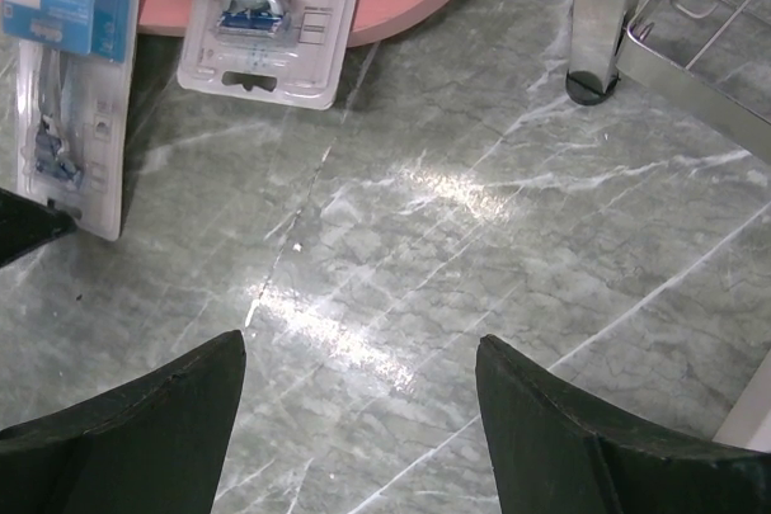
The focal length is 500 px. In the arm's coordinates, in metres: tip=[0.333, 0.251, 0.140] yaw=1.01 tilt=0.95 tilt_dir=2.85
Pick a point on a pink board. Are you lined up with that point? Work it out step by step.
Pink board: pixel (391, 8)
Spot straight below the gripper: (451, 323)
Error right in the image ≈ -0.021 m
Error up in the image ≈ 0.159 m
Image right, in the arm's axes = (cos(yaw), sin(yaw)) = (cos(1.01), sin(1.01)) = (0.532, 0.847)
Image up, in the arm's axes = (-sin(yaw), cos(yaw)) = (-0.847, 0.532)
Move = error right * image right + error up * image up = -0.021 * (0.532, 0.847) + 0.159 * (-0.847, 0.532) = (-0.146, 0.067) m
New position = tip + move = (0.333, 0.251) + (-0.146, 0.067) = (0.187, 0.318) m
Length of the move = sqrt((-0.146)^2 + 0.067^2) = 0.161 m
Lined up (within 0.02 m)? 0.161 >= 0.02, so no
